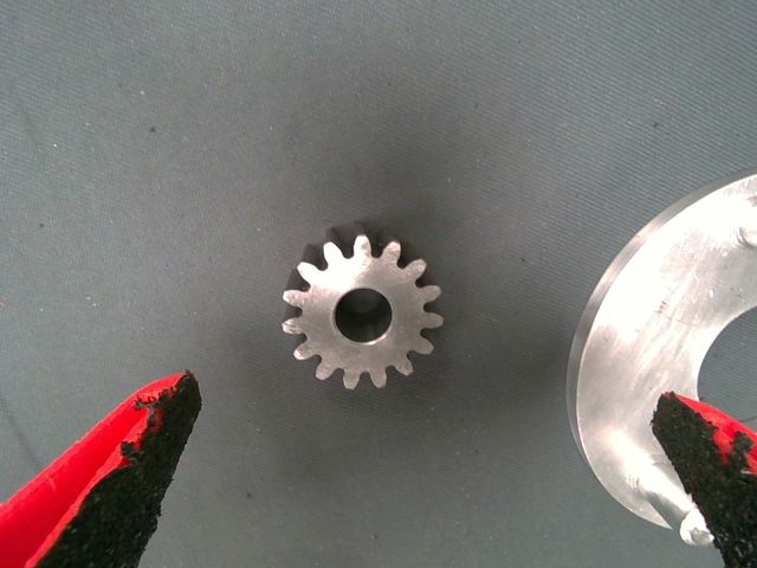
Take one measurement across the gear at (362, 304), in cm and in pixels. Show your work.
Physical span ≈ 3.4 cm
Opposite edges: (359, 236), (365, 372)
Apparent span = √((365 − 359)² + (372 − 236)²) = 136 px
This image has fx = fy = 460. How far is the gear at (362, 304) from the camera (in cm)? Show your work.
Distance = focal length × physical span ÷ apparent span = 460 × 3.4 ÷ 136 = 11.5 cm
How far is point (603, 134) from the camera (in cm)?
13.5
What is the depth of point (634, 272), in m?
0.140
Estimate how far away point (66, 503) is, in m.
0.064
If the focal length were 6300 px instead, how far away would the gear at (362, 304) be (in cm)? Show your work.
Distance = focal length × physical span ÷ apparent span = 6300 × 3.4 ÷ 136 = 157.5 cm
